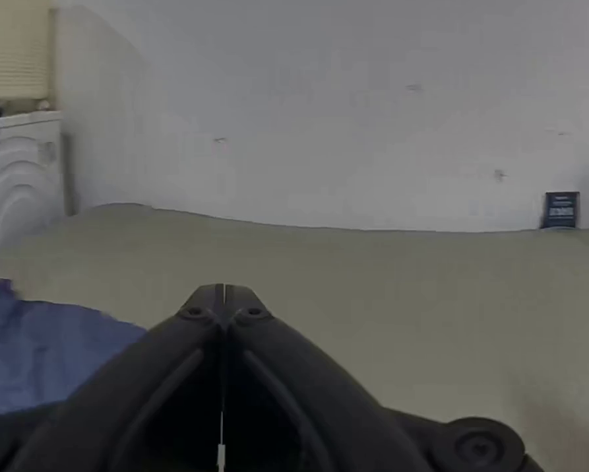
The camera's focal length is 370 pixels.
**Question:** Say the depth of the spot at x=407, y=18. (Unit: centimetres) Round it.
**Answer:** About 105 cm

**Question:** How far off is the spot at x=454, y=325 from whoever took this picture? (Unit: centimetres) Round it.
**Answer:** About 70 cm

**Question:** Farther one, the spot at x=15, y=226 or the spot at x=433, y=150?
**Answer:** The spot at x=433, y=150

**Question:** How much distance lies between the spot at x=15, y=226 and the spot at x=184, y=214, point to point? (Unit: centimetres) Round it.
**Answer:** About 57 cm

